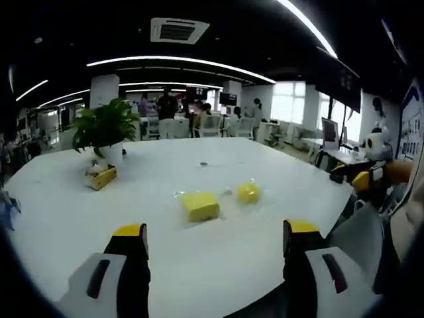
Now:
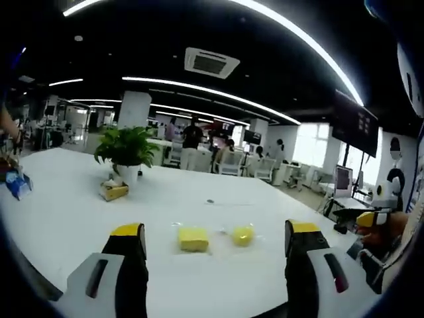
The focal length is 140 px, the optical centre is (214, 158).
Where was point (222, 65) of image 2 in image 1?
[191, 31]
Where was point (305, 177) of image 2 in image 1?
[285, 134]
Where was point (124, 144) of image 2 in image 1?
[102, 121]
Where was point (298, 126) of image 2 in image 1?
[273, 85]
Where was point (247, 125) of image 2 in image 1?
[220, 88]
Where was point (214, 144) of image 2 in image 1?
[190, 111]
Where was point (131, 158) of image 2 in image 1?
[112, 136]
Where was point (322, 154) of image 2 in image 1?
[300, 111]
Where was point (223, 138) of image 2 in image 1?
[198, 104]
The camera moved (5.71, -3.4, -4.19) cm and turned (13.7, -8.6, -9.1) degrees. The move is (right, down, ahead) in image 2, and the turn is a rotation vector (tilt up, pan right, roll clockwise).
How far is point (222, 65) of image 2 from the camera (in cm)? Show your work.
Match in image 1: (191, 31)
Lens distortion: too large to triangulate
Estimated depth ≈ 225.7 cm
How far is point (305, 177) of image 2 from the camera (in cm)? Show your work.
Match in image 1: (285, 134)
Lens distortion: too large to triangulate
Estimated depth ≈ 427.9 cm
